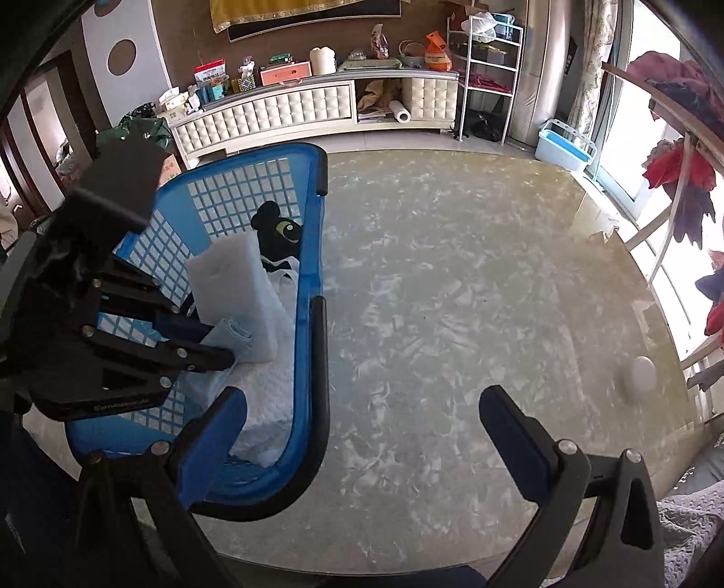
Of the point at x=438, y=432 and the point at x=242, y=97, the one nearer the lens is the point at x=438, y=432.
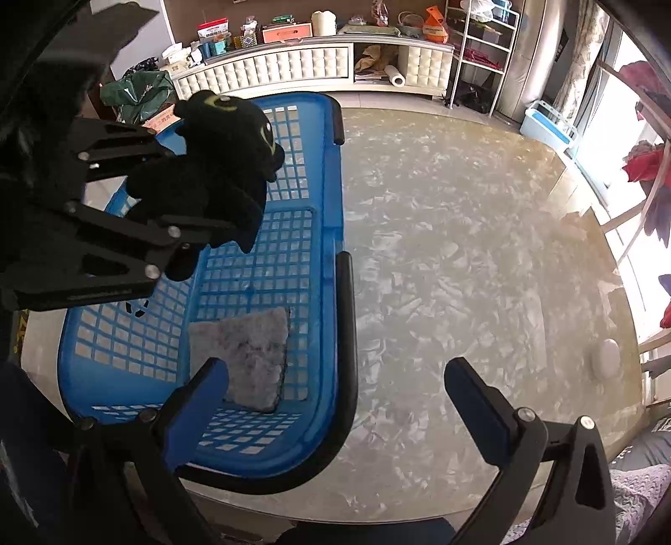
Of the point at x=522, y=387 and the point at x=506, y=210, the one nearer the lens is the point at x=522, y=387.
